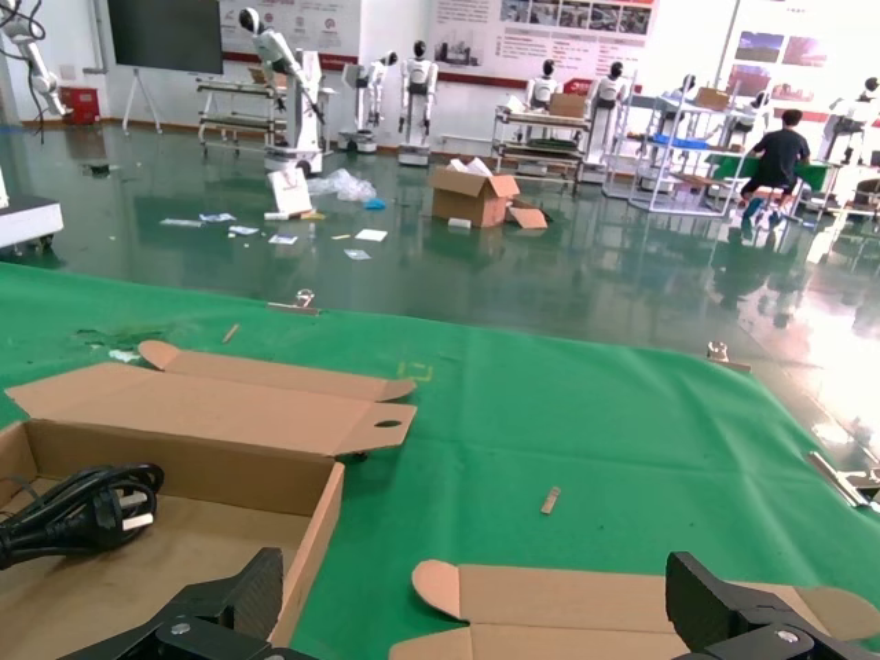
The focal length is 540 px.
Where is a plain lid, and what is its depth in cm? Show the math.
Location: (190, 363)
Edge pixels: (141, 353), (408, 394)
Span in pixels = sqrt((408 - 141)^2 + (394 - 353)^2) = 270 px
Actual span: about 29.0 cm
Distance = focal length * actual span / span in pixels = 540 * 29.0 / 270 = 58.0 cm
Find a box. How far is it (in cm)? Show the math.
Location: (475, 198)
Edge pixels: (433, 194), (507, 202)
Span in pixels = sqrt((507 - 433)^2 + (202 - 194)^2) = 74 px
Actual span: about 56.7 cm
Distance = focal length * actual span / span in pixels = 540 * 56.7 / 74 = 413.8 cm
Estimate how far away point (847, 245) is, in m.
4.534
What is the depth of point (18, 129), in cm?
551.9
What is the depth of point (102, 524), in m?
0.332
